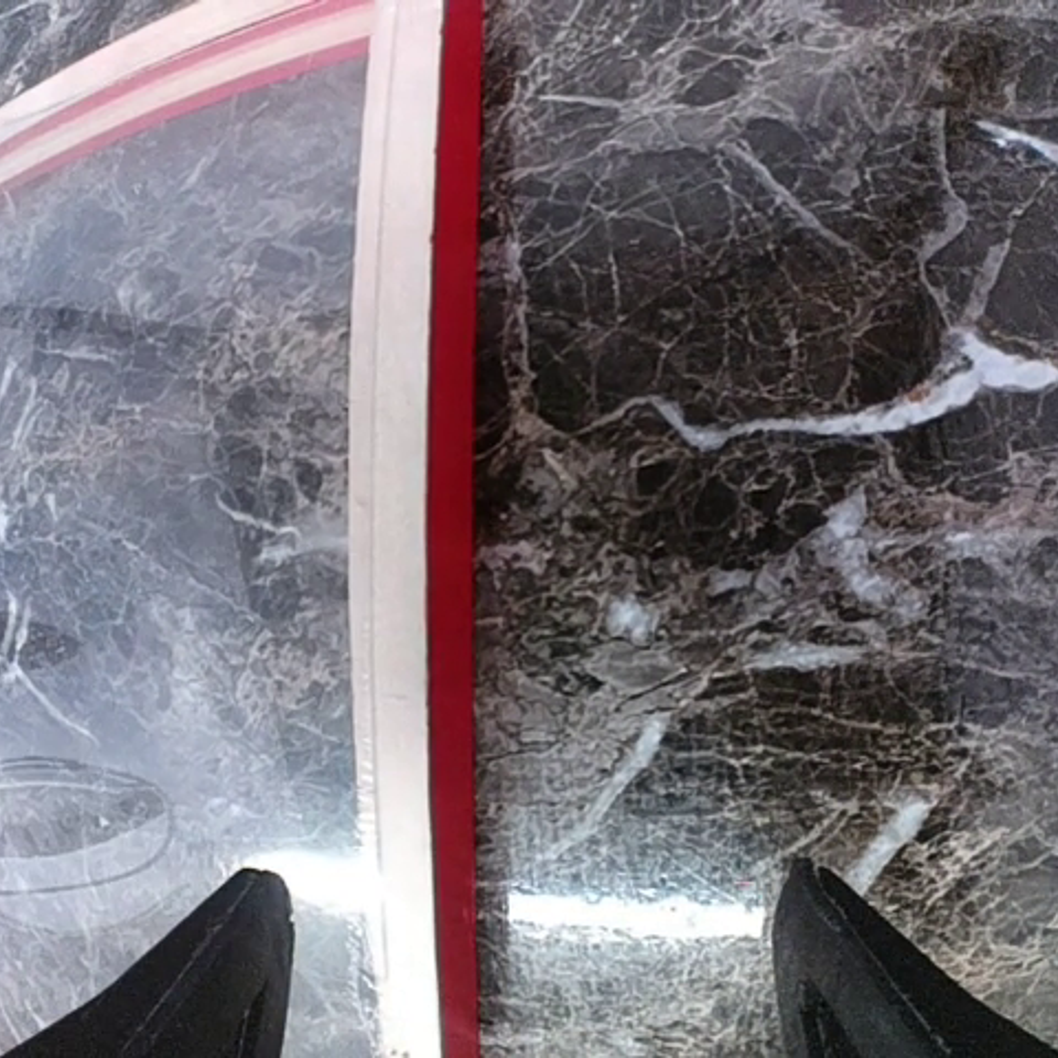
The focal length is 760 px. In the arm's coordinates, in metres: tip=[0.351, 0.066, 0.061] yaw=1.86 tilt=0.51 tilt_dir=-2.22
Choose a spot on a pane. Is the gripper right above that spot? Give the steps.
Pane: at (102, 369)
Spot straight below the gripper: (615, 787)
Error right in the picture ≈ -0.139 m
Error up in the picture ≈ 0.094 m
Picture right, in the arm's axes = (cos(yaw), sin(yaw)) = (cos(1.86), sin(1.86)) = (-0.285, 0.958)
Picture up, in the arm's axes = (-sin(yaw), cos(yaw)) = (-0.958, -0.285)
Move = error right × picture right + error up × picture up = -0.139 × (-0.285, 0.958) + 0.094 × (-0.958, -0.285) = (-0.050, -0.160) m
Goal = tip + move = (0.351, 0.066) + (-0.050, -0.160) = (0.301, -0.094) m
Distance to move = √((-0.050)² + (-0.160)²) = 0.168 m
Lined up (within 0.02 m)? 0.168 ≥ 0.02, so no
